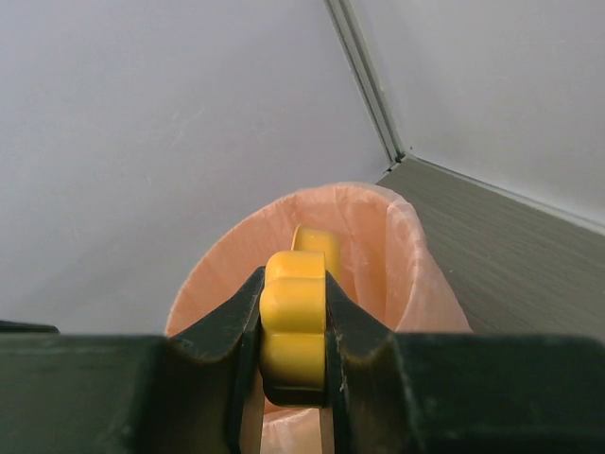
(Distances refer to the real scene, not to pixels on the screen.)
[INFO] direct distance the spot at (505, 198)–the spot at (464, 258): 12.8 cm
[INFO] the spot at (505, 198) z-depth: 56.7 cm
[INFO] the spot at (35, 112) z distance from camera: 51.5 cm
[INFO] range to the spot at (322, 171): 76.0 cm
[INFO] distance from camera to the spot at (464, 258): 52.6 cm
[INFO] estimated depth of the spot at (333, 423): 7.9 cm
